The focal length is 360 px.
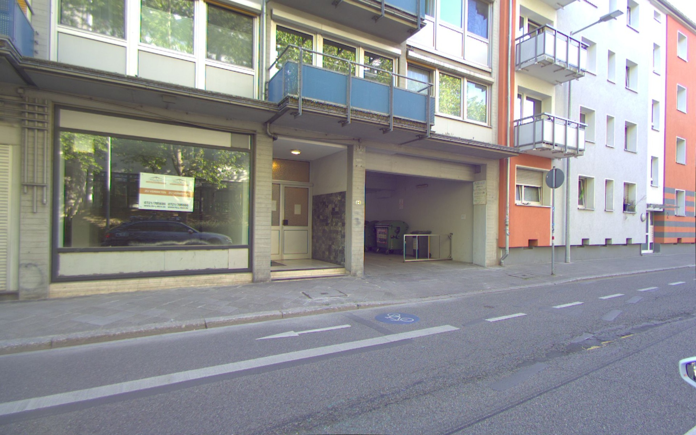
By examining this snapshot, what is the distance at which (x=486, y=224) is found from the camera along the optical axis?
39.8ft

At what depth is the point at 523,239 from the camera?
12909mm

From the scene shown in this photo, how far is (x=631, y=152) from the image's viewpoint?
17081mm

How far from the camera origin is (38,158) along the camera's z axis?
20.4 feet

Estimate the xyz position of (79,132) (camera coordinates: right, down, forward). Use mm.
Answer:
(-5173, -1602, 6806)

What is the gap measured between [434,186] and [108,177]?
1489 cm

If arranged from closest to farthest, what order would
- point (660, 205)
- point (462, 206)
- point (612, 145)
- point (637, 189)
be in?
point (462, 206), point (612, 145), point (637, 189), point (660, 205)

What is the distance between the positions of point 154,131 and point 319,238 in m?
5.59

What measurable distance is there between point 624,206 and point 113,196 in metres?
25.3

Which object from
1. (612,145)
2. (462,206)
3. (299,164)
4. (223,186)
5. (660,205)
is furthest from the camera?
(660,205)

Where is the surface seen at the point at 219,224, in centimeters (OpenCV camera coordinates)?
(-417, 13, 1134)

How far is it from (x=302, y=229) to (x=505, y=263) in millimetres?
6987

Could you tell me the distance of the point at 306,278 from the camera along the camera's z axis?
28.1ft

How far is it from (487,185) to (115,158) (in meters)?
12.9

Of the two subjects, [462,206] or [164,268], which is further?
[462,206]

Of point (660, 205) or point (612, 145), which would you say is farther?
point (660, 205)

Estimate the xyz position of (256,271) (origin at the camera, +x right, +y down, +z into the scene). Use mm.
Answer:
(-2158, 1131, 8198)

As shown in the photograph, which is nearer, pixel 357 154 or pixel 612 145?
pixel 357 154

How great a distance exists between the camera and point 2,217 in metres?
6.10

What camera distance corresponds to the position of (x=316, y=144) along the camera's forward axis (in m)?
9.49

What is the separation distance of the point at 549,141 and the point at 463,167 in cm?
280

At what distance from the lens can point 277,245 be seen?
1100 cm

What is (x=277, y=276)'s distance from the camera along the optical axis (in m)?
8.51
